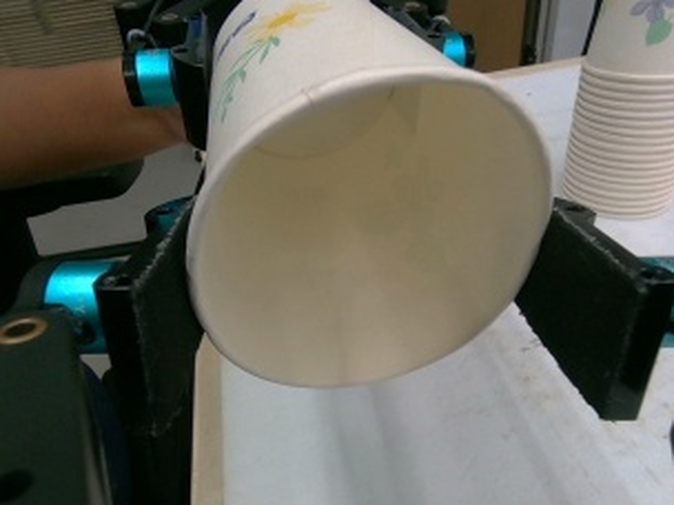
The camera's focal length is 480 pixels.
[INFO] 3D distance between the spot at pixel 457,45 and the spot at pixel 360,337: 9.5 centimeters
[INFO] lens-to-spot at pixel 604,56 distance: 29.0 centimeters
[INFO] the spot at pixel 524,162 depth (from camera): 8.8 centimeters
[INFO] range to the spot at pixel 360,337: 11.1 centimeters
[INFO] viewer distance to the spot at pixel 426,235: 11.8 centimeters
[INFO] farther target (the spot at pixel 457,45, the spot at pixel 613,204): the spot at pixel 613,204
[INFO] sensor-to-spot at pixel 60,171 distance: 33.8 centimeters
